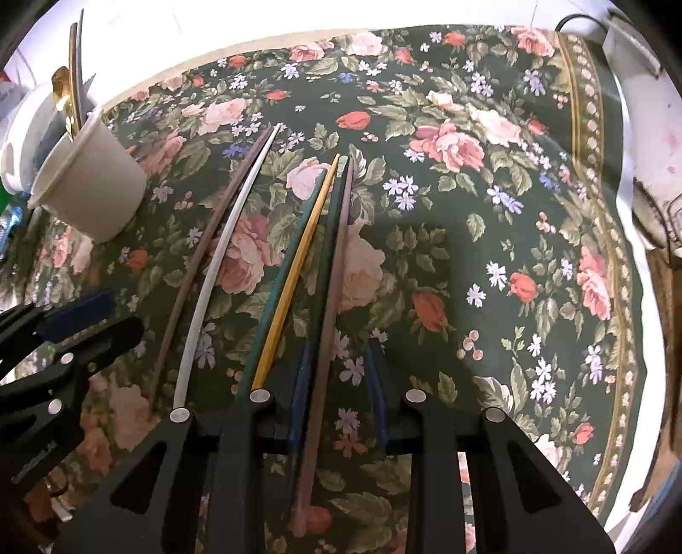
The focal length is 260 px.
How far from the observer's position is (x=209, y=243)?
0.158 meters

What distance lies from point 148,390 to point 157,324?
0.152 ft

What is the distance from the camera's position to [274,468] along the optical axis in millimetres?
113

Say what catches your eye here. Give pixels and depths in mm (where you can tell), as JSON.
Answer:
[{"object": "mauve chopstick", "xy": [327, 323], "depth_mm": 134}, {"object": "dark green chopstick", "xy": [330, 239], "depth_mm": 148}, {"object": "white appliance", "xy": [647, 86]}]

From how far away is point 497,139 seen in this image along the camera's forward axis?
17.0 centimetres

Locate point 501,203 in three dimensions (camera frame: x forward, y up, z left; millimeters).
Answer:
(143, 53, -112)

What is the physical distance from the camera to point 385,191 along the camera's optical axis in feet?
0.499

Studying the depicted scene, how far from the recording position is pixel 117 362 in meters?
0.137

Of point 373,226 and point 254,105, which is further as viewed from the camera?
point 254,105

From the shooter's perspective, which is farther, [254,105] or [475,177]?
[254,105]

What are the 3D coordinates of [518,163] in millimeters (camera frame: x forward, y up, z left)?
(159, 97, -153)

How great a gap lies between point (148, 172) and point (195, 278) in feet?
0.472

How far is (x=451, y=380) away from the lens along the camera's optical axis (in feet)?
0.372

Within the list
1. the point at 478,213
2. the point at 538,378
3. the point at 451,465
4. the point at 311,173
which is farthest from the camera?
the point at 311,173

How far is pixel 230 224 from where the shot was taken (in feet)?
0.512

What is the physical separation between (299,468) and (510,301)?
0.144m

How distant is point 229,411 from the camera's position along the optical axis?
67 mm

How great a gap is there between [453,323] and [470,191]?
0.089 metres
